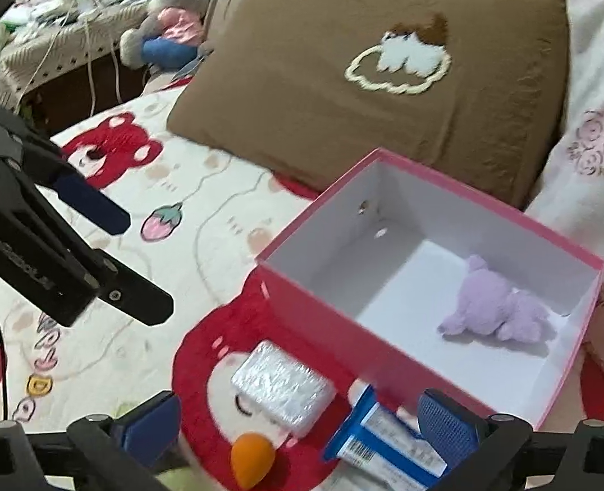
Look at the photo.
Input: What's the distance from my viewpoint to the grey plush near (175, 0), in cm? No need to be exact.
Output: Roughly 103cm from the viewpoint.
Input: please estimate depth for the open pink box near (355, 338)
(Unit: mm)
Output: It's roughly 333mm from the lens.
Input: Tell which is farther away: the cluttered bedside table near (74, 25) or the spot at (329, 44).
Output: The farther one is the cluttered bedside table near (74, 25).
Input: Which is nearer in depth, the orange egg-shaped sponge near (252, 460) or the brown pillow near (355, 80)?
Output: That would be the orange egg-shaped sponge.
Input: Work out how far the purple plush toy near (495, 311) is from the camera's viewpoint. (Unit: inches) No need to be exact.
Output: The purple plush toy near (495, 311) sits about 15in away.
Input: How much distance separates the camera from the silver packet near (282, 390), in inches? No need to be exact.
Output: About 14in from the camera.
